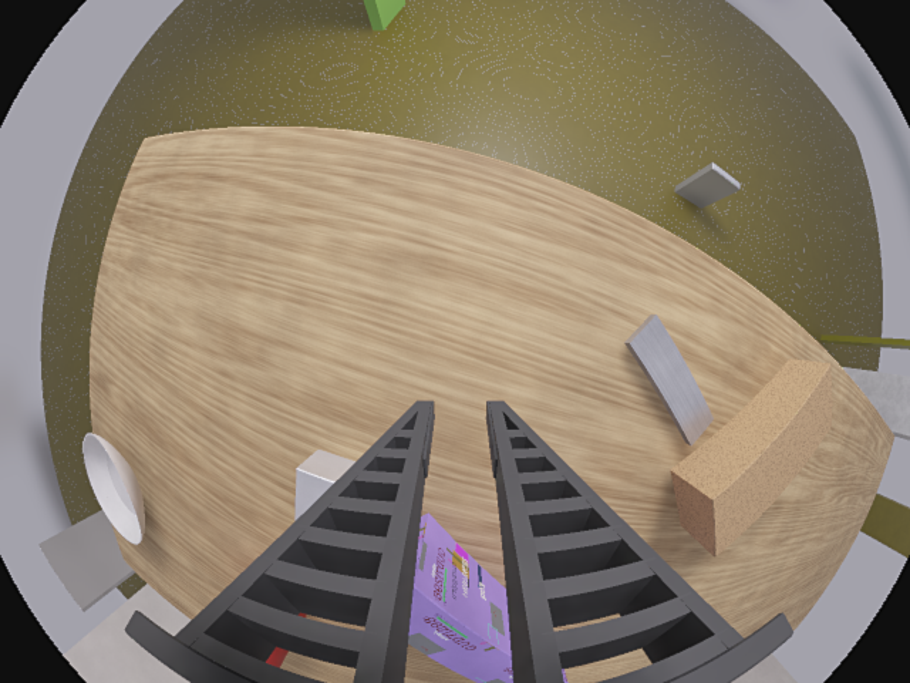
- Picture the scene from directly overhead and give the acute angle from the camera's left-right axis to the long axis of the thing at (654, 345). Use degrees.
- 49 degrees.
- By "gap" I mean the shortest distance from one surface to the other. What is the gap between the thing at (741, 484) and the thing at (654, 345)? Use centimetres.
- 1.2 centimeters.
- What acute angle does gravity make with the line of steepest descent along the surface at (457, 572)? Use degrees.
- 0 degrees.
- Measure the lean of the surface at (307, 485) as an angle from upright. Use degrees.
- 90 degrees.
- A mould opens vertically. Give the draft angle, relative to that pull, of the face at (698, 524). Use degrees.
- 0 degrees.
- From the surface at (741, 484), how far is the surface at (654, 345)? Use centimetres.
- 11.6 centimeters.
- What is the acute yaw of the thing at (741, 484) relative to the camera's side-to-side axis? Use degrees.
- 27 degrees.
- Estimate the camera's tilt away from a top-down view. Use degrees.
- 3 degrees.
